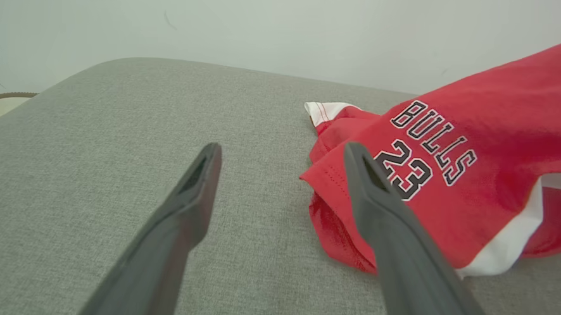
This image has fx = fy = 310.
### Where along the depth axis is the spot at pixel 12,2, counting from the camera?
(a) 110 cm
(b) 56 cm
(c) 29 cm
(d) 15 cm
b

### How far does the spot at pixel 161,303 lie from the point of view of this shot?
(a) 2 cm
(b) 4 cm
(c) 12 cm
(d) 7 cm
d

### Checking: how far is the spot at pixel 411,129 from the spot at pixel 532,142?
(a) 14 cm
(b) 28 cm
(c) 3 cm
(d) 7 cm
d

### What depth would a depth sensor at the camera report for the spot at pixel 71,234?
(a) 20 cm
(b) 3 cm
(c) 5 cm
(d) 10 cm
a

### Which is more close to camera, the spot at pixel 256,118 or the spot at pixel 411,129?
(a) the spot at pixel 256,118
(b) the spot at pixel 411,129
b

